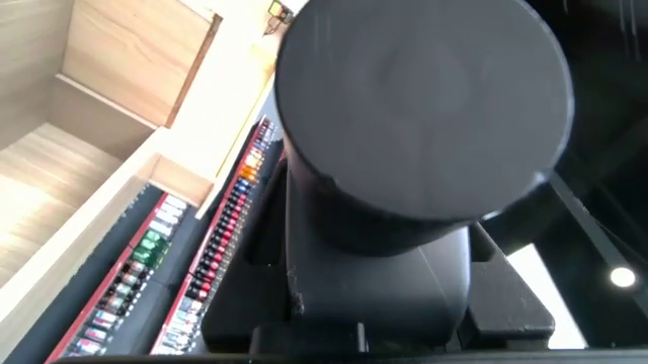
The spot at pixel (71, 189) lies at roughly 63.6 cm from the camera.
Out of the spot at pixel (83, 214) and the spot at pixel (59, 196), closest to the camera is the spot at pixel (83, 214).
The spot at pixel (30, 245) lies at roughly 54.6 cm from the camera.
